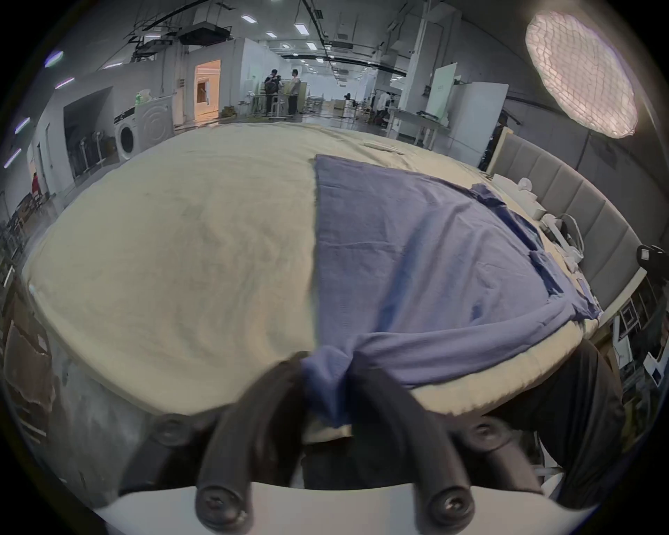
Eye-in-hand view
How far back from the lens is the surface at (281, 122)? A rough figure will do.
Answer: Roughly 0.80 meters from the viewpoint.
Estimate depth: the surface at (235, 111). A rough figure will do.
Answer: The camera is 4.37 meters from the surface at (235, 111).
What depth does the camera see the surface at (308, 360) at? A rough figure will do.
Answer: That's 0.10 meters.
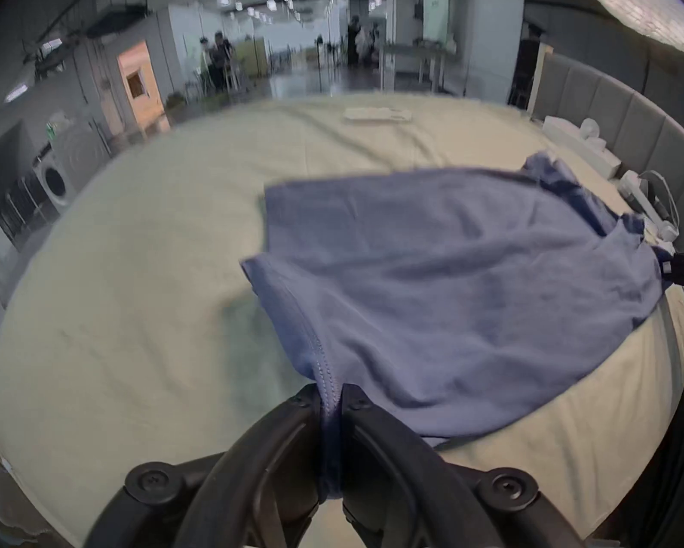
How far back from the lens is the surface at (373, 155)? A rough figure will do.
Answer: Roughly 0.37 meters from the viewpoint.
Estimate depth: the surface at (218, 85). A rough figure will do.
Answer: The camera is 3.97 meters from the surface at (218, 85).
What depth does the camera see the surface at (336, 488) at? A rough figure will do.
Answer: That's 0.08 meters.
